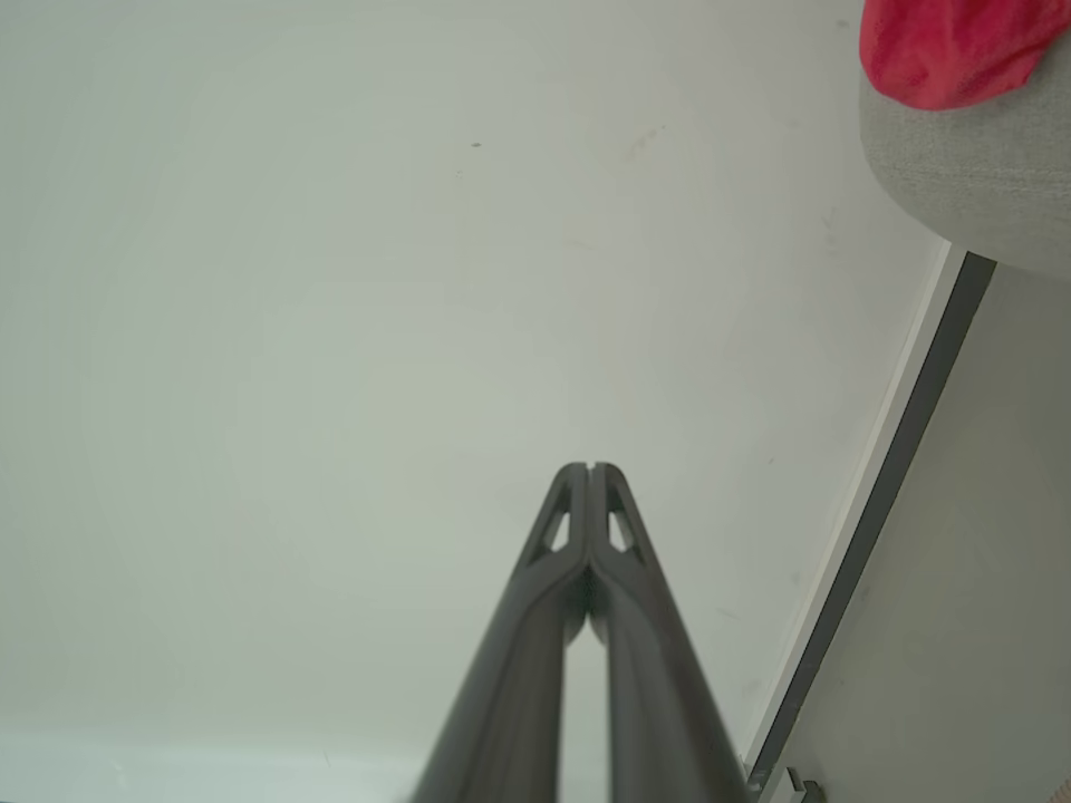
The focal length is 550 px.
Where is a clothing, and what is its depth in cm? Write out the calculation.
Location: (955, 50)
Edge pixels: (860, 55), (1042, 55)
Apparent size = 1042 - 860 = 182 px
Real size ≈ 6.4 cm
Depth = focal length · real size / apparent size = 550 · 6.4 / 182 = 19.3 cm
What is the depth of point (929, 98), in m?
0.215
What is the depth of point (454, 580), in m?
0.800
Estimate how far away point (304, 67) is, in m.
0.499
